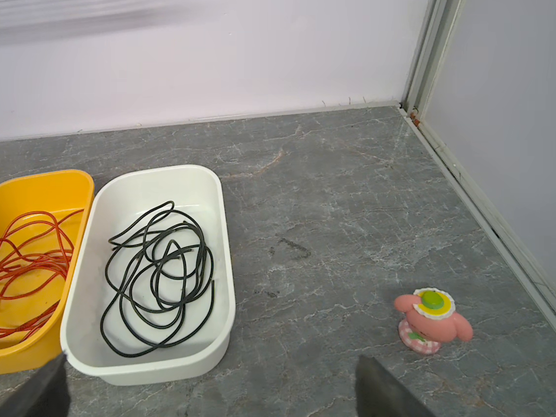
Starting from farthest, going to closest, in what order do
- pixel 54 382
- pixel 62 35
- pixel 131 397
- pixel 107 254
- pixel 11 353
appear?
pixel 62 35 > pixel 107 254 > pixel 131 397 > pixel 11 353 > pixel 54 382

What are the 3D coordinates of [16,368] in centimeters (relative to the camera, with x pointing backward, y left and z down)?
(-29.3, 26.1, 15.1)

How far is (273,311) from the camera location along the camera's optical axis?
37.3 centimetres

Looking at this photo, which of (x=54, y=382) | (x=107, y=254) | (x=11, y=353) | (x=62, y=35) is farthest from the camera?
(x=62, y=35)

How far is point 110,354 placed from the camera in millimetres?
322

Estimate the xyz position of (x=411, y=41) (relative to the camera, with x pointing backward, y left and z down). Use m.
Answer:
(-0.621, -0.224, -0.275)

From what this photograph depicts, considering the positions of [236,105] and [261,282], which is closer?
[261,282]

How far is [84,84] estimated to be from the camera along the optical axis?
0.563 m

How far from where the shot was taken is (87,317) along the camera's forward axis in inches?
12.43

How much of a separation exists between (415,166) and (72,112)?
62.6 cm

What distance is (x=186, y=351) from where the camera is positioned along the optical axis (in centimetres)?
33.2

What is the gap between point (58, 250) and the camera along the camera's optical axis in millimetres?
396

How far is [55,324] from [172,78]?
0.450m

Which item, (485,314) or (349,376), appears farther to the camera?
(485,314)

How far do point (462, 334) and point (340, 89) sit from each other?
46.0 centimetres

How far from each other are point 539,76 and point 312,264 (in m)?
0.327

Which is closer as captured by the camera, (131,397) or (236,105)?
(131,397)

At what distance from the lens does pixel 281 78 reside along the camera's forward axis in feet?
2.054

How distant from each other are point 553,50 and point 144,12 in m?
0.544

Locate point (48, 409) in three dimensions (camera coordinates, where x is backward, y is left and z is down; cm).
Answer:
(-8.1, 6.2, 5.1)

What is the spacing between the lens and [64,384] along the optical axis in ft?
0.300

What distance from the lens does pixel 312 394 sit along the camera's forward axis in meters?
0.324

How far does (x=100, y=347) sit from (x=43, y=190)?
0.244 m
